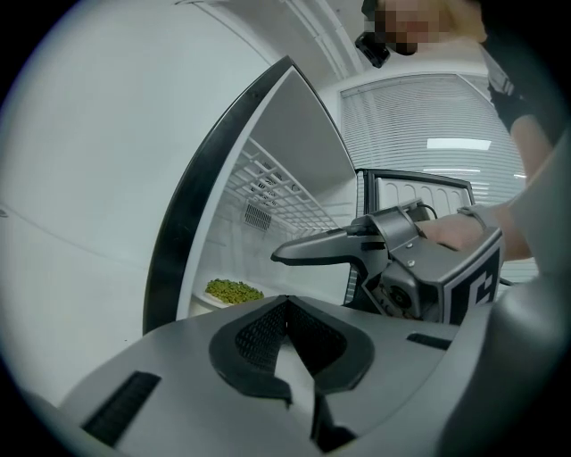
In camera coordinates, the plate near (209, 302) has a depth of 12 cm.
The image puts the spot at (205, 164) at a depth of 8 cm.
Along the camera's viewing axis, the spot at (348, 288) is 33 cm out.
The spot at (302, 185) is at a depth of 50 cm.
